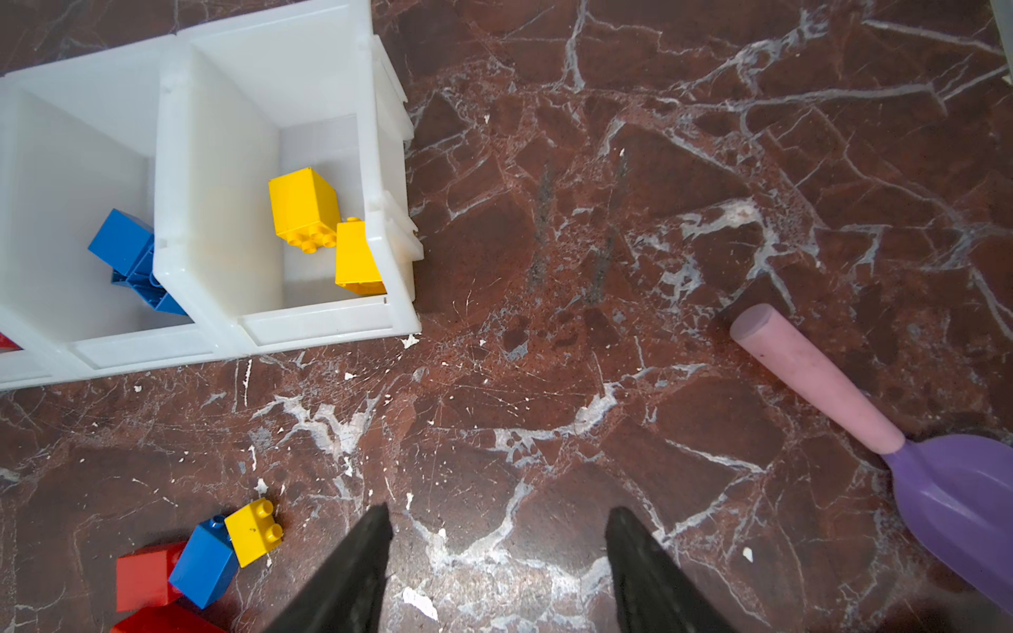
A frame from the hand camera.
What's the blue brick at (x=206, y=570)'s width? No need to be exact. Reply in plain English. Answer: Best guess: 4 centimetres.
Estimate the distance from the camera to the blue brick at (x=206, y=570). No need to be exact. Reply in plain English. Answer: It's about 23 centimetres away.
